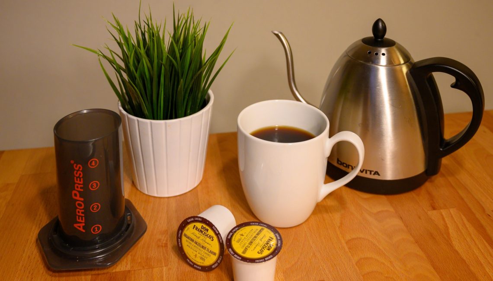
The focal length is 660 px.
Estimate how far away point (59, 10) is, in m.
0.837
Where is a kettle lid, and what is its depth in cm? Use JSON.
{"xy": [379, 48], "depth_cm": 70.3}
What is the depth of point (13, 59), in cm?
86.6
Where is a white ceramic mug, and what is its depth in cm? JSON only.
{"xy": [288, 163], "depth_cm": 65.1}
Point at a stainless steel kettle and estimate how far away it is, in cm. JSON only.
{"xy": [391, 112], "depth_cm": 70.1}
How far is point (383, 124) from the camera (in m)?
0.705
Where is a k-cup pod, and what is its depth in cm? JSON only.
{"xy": [205, 237], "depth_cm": 64.3}
